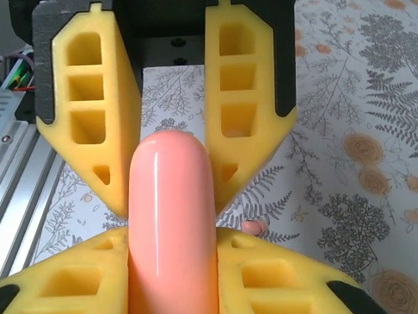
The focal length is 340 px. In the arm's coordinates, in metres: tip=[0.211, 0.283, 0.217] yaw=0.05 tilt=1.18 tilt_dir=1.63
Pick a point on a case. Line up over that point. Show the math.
Case: at (172, 212)
Where the gripper would land: (171, 245)
Gap right in the picture ≈ 0.000 m
Gap up in the picture ≈ -0.002 m
Picture right, in the arm's axes = (cos(yaw), sin(yaw)) = (cos(0.05), sin(0.05)) = (0.999, 0.050)
Picture up, in the arm's axes = (-sin(yaw), cos(yaw)) = (-0.050, 0.999)
Move = gap right × picture right + gap up × picture up = 0.000 × (0.999, 0.050) + (-0.002) × (-0.050, 0.999) = (0.000, -0.002) m
Target = tip + move = (0.211, 0.283) + (0.000, -0.002) = (0.211, 0.281) m
Length of the move = √(0.000² + (-0.002)²) = 0.002 m
Already lined up (within 0.02 m)? 0.002 < 0.02, so yes
